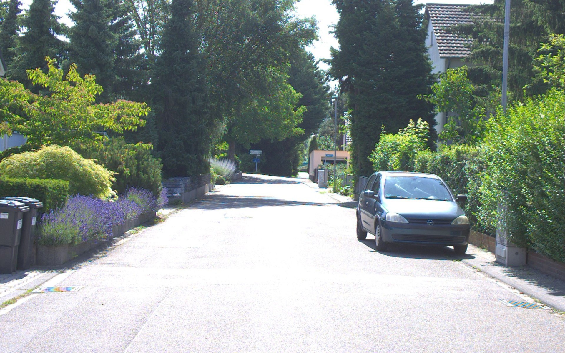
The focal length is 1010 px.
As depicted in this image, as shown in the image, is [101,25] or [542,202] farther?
[101,25]

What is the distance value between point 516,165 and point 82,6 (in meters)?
25.6

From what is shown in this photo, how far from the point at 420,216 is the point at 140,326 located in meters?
8.89

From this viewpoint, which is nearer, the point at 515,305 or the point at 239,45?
the point at 515,305

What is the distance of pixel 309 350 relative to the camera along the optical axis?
8125 millimetres

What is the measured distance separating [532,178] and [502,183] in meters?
1.86

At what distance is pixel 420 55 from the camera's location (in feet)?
141

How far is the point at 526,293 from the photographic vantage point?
12702 mm

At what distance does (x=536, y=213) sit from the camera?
14.2 meters

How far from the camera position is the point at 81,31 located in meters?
35.8

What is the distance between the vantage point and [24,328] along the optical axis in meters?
9.08

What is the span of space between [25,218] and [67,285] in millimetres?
1276

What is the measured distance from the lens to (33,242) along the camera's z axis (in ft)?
43.8

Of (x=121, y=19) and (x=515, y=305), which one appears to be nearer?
(x=515, y=305)

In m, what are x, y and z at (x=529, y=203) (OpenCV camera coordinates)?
(3.73, 0.45, 15.08)

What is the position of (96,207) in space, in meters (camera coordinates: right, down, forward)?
(-2.85, 0.54, 15.63)

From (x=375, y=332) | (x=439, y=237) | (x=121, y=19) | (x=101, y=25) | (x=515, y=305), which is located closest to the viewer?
(x=375, y=332)

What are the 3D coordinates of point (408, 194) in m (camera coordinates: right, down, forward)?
(2.58, 0.43, 20.31)

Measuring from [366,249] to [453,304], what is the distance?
6619mm

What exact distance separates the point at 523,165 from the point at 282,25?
29567 millimetres

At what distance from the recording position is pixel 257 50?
1747 inches

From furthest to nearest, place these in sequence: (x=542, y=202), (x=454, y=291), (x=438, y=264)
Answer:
(x=438, y=264)
(x=542, y=202)
(x=454, y=291)

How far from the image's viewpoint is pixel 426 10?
44.5 metres
